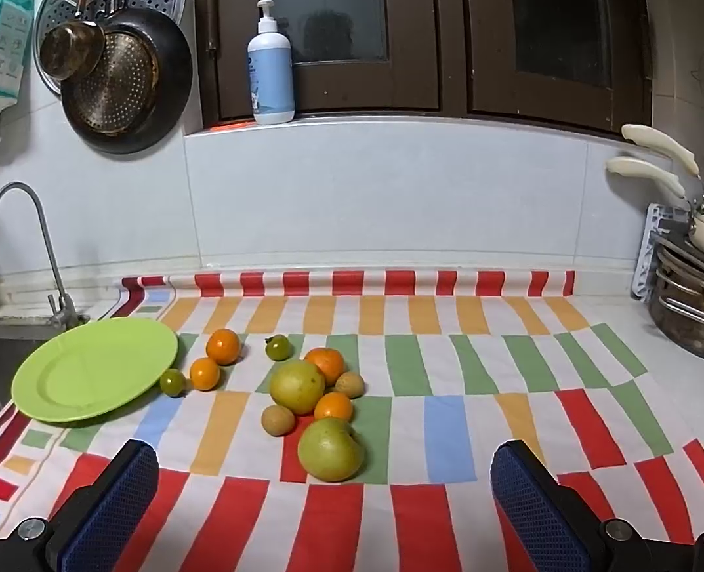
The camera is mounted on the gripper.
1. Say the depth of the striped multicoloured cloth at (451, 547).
Roughly 8.8 in from the viewpoint.
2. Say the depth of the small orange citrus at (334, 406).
Roughly 13.1 in from the viewpoint.
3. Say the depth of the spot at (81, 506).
Roughly 2.5 in from the viewpoint.
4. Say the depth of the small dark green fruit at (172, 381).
Roughly 14.5 in from the viewpoint.
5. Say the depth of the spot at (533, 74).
Roughly 20.7 in from the viewpoint.
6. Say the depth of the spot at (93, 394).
Roughly 14.3 in from the viewpoint.
